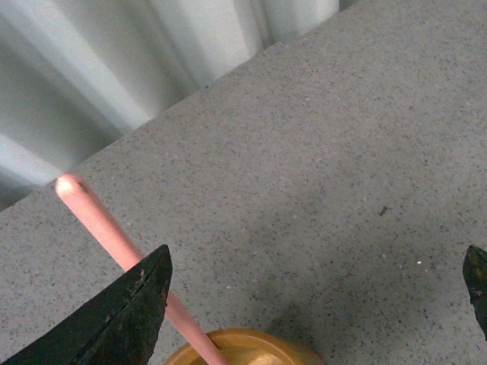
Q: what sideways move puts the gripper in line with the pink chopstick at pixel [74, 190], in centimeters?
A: My estimate is 6.8 cm to the left.
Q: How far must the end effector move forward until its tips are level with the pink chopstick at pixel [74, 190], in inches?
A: Close to 0.5 in.
